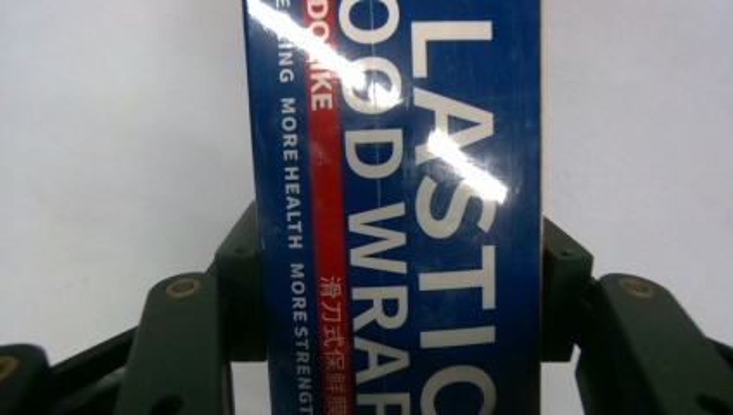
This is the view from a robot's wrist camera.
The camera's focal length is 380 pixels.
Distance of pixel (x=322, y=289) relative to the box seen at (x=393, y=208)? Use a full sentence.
The Euclidean distance from the box seen at (x=393, y=208) to pixel (x=322, y=289) measures 0.8 inches.

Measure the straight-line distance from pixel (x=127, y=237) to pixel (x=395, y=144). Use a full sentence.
The direct distance between pixel (x=127, y=237) and pixel (x=395, y=144) works out to 5.3 inches.

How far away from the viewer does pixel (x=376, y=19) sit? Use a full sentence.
The image puts pixel (x=376, y=19) at a depth of 2.5 inches.

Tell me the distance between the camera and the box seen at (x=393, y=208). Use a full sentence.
From the viewpoint of this photo, the box seen at (x=393, y=208) is 2.7 inches away.

